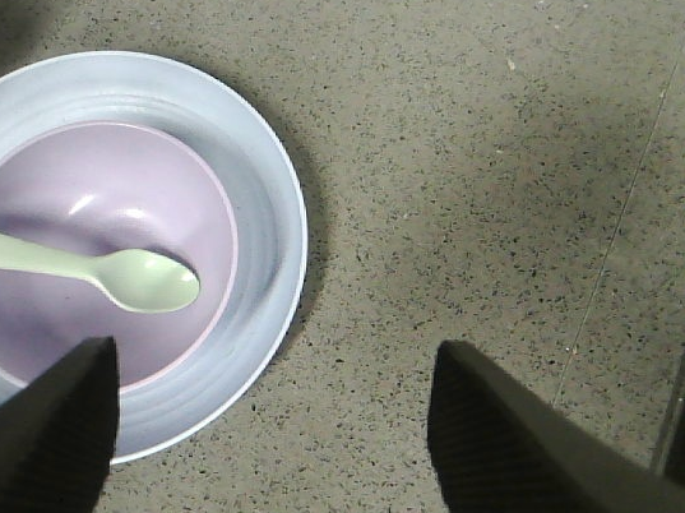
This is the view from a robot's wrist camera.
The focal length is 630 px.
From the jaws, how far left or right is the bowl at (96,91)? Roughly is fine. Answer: Should be 0.11 m to the left.
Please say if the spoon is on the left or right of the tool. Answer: My answer: left.
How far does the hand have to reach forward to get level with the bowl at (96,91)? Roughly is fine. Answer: Roughly 0.28 m ahead of the tips.
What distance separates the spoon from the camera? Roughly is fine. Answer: Looks like 0.33 m.
